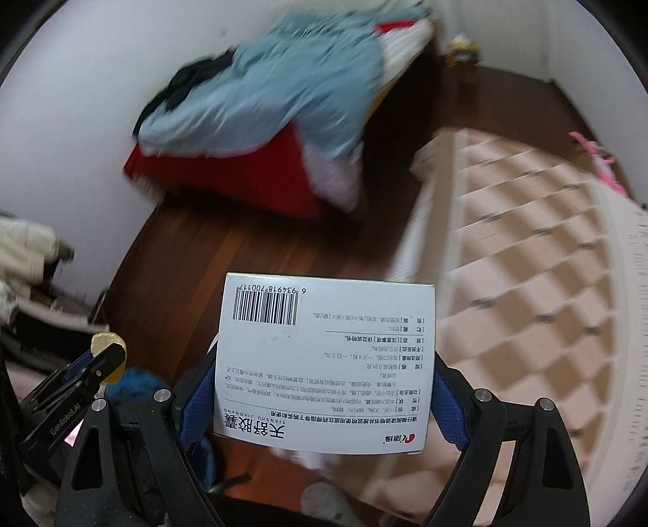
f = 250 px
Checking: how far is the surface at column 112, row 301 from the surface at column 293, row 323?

It's about 1888mm.

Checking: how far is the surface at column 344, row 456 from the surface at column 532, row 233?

It's about 343mm.

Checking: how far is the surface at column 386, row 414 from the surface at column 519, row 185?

It's about 375mm.

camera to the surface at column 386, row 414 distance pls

It's roughly 80mm from the lens.

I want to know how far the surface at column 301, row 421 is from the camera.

81mm from the camera.

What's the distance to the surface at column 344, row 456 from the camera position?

Looks like 203mm.

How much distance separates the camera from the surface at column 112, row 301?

About 1286mm.

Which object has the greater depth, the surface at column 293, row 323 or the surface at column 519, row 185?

My answer is the surface at column 519, row 185.

